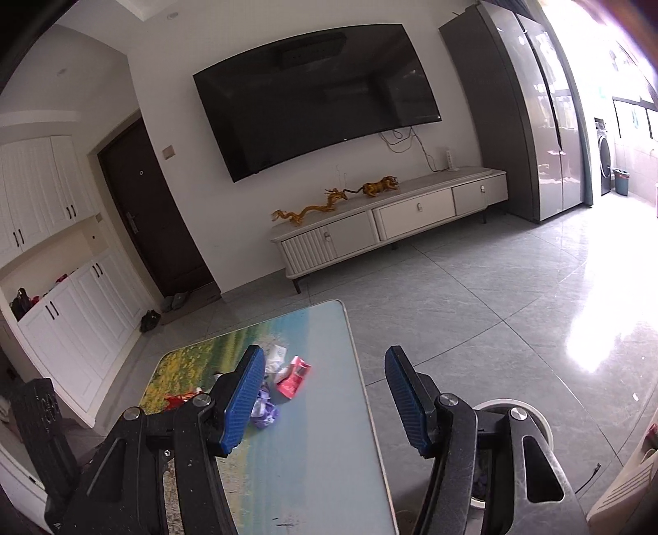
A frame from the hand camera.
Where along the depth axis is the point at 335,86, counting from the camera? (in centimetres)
128.9 centimetres
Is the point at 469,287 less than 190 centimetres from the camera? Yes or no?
yes
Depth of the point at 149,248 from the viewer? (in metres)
2.239 metres
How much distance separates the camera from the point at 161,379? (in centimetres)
56.0 centimetres
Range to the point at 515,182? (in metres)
1.418 metres
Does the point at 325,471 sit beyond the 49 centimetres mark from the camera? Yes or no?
no
